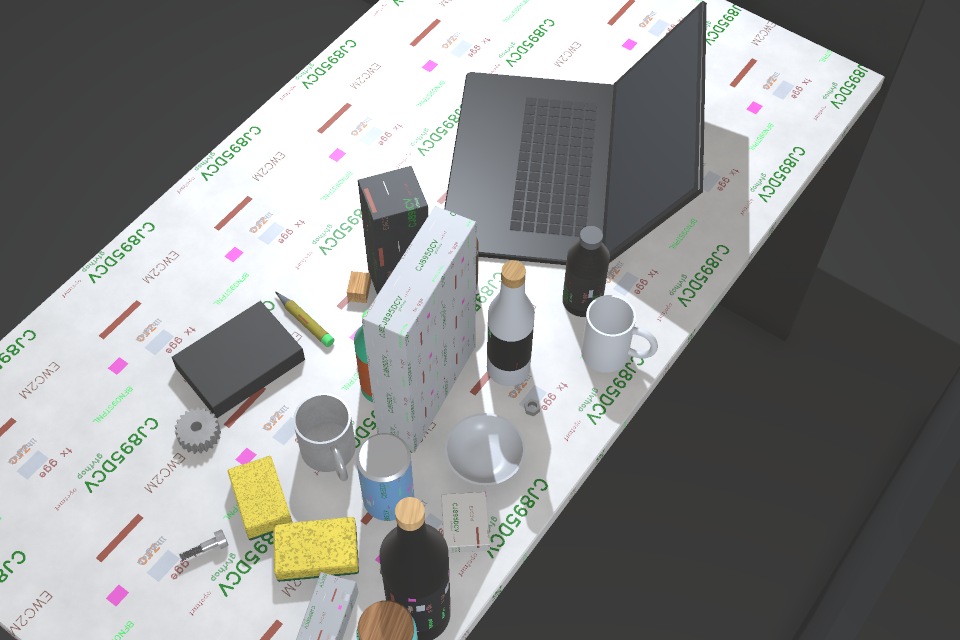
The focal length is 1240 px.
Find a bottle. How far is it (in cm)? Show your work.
Location: (510, 328)
Opposite edges: (488, 322), (533, 324)
Span in the image = √((533 - 488)² + (324 - 322)²) = 45 px
Actual span ≈ 5.7 cm
Depth = focal length × actual span / span in the image = 1240 × 5.7 / 45 = 157.1 cm
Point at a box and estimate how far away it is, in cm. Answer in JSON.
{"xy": [422, 326], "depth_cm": 144.0}
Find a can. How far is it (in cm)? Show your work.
Location: (384, 474)
Opposite edges: (359, 479), (411, 474)
Span in the image = √((411 - 359)² + (479 - 474)²) = 52 px
Actual span ≈ 6.3 cm
Depth = focal length × actual span / span in the image = 1240 × 6.3 / 52 = 150.2 cm
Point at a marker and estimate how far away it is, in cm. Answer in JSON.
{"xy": [306, 320], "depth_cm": 172.6}
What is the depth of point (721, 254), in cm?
181.2
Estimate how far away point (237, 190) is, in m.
1.87
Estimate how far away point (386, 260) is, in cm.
166.1
